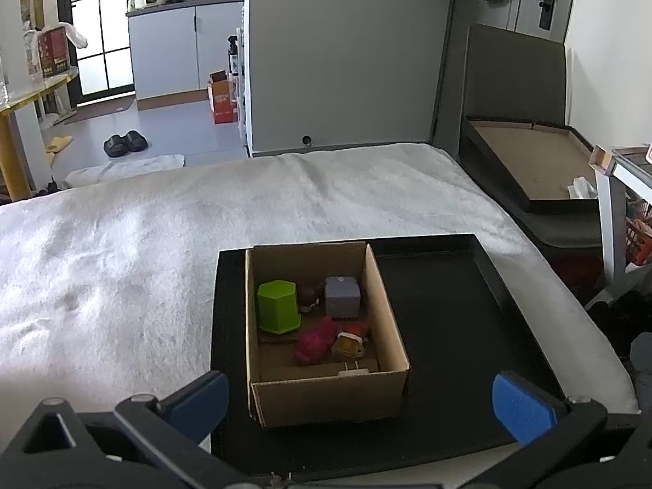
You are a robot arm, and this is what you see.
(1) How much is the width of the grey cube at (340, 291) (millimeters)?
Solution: 40
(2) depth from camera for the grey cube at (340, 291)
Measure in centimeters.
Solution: 46.5
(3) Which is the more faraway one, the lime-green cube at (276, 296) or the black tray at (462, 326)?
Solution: black tray
